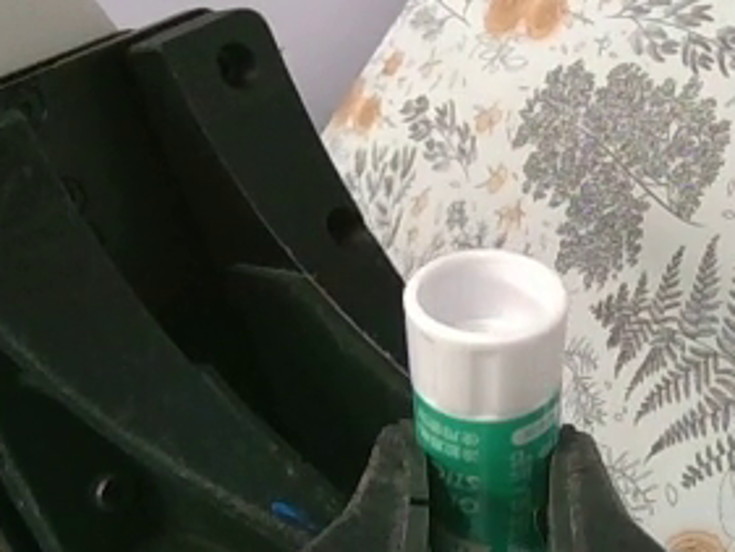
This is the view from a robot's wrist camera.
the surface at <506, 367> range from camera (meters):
0.122
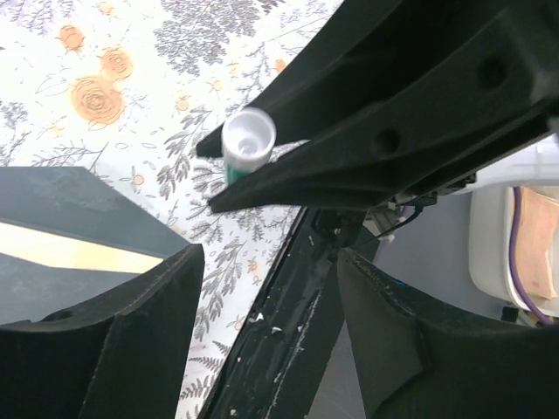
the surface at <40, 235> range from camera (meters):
0.269
